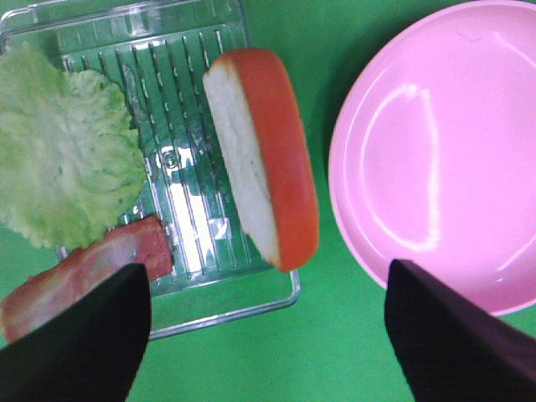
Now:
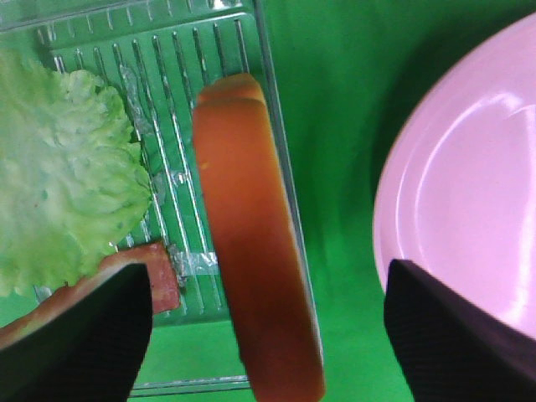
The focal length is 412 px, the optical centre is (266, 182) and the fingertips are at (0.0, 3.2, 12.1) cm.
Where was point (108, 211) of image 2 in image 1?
[110, 189]
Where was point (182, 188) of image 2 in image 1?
[172, 170]
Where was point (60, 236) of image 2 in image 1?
[74, 206]
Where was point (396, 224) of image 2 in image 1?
[345, 183]
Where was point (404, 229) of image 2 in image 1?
[351, 190]
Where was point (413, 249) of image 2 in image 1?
[359, 204]
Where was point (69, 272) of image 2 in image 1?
[83, 237]
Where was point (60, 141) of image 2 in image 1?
[71, 128]
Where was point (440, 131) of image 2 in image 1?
[368, 111]
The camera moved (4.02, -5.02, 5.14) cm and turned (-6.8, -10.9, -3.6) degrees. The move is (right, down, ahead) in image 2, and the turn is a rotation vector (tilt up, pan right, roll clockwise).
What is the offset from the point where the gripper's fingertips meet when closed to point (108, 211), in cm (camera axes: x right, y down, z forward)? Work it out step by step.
In image 1: (110, 189)
Lens distortion: small
Without the rotation = (110, 189) rotated by (6.8, 10.9, 3.6) degrees = (195, 134)
Disparity in x = 195 - 108 = 87 px
Pixels from centre = 195 - 266 = -71 px
Depth = (focal length * move right - pixels from centre * move ahead) / disparity = (412 * 4.02 - (-71) * 5.14) / 87 = (1656.24 - (-364.94)) / 87 = 2021.18 / 87 = 23.2 cm
Right of the camera = (x - centre x) * depth / focal length = (108 - 266) * 23.2 / 412 = -8.9 cm
Down from the camera = (y - centre y) * depth / focal length = (211 - 182) * 23.2 / 412 = 1.6 cm
Offset = (right, down, depth) - fingertips = (-8.9, 1.6, 23.2) - (0.0, 3.2, 12.1) = (-8.9, -1.6, 11.1) cm
Between the fingers? no
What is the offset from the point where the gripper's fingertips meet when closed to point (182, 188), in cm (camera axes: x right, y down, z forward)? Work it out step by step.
In image 1: (172, 170)
Lens distortion: small
Without the rotation = (172, 170) rotated by (6.8, 10.9, 3.6) degrees = (254, 118)
Disparity in x = 254 - 182 = 72 px
Pixels from centre = 254 - 266 = -12 px
Depth = (focal length * move right - pixels from centre * move ahead) / disparity = (412 * 4.02 - (-12) * 5.14) / 72 = (1656.24 - (-61.68)) / 72 = 1717.92 / 72 = 23.9 cm
Right of the camera = (x - centre x) * depth / focal length = (182 - 266) * 23.9 / 412 = -4.9 cm
Down from the camera = (y - centre y) * depth / focal length = (188 - 182) * 23.9 / 412 = 0.3 cm
Offset = (right, down, depth) - fingertips = (-4.9, 0.3, 23.9) - (0.0, 3.2, 12.1) = (-4.9, -2.9, 11.8) cm
Between the fingers? no
